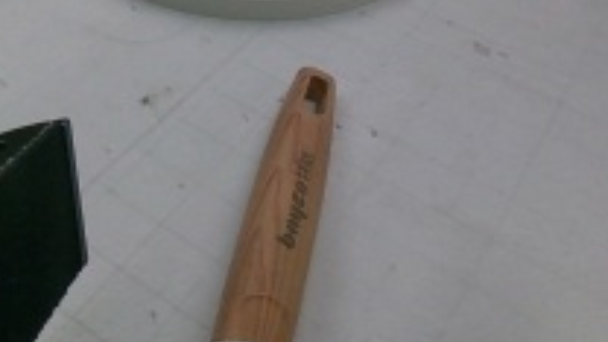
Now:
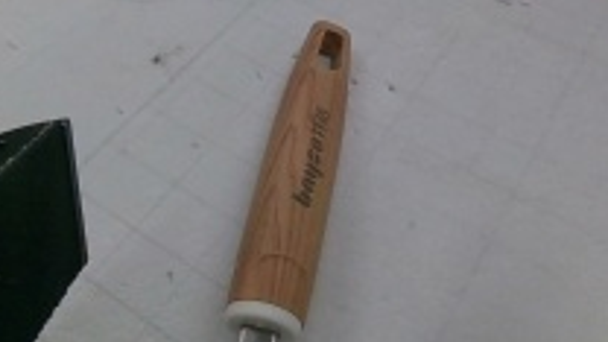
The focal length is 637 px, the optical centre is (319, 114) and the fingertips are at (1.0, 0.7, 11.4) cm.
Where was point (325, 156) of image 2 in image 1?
[309, 199]
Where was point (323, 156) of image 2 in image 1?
[307, 199]
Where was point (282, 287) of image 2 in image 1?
[265, 328]
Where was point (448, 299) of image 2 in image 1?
out of view
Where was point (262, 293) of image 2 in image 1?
[246, 333]
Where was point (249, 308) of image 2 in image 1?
out of view
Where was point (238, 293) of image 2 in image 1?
[221, 334]
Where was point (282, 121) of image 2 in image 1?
[267, 164]
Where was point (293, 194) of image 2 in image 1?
[278, 235]
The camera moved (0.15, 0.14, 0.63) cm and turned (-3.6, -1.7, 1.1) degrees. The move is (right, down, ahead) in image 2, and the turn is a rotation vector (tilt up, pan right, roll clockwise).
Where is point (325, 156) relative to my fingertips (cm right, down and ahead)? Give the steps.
In image 1: (309, 199)
Lens distortion: small
Corrected for the turn = (309, 199) rotated by (3.6, 1.7, -1.1) degrees = (329, 159)
Shift in x = 329 − 325 = 4 px, too small to triangulate
Depth ≈ 19.6 cm
Right of the camera = (x − centre x) × depth / focal length = (325 − 319) × 19.6 / 637 = 0.2 cm
Down from the camera = (y − centre y) × depth / focal length = (156 − 114) × 19.6 / 637 = 1.3 cm
From the fingertips = (right, down, depth) − fingertips = (0.2, 1.3, 19.6) − (1.0, 0.7, 11.4) = (-0.8, 0.6, 8.2) cm
Between the fingers? no
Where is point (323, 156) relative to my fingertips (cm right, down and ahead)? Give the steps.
In image 1: (307, 199)
Lens distortion: small
Corrected for the turn = (307, 199) rotated by (3.6, 1.7, -1.1) degrees = (327, 159)
Shift in x = 327 − 323 = 4 px, too small to triangulate
Depth ≈ 19.4 cm
Right of the camera = (x − centre x) × depth / focal length = (323 − 319) × 19.4 / 637 = 0.1 cm
Down from the camera = (y − centre y) × depth / focal length = (156 − 114) × 19.4 / 637 = 1.3 cm
From the fingertips = (right, down, depth) − fingertips = (0.1, 1.3, 19.4) − (1.0, 0.7, 11.4) = (-0.9, 0.6, 8.0) cm
Between the fingers? no
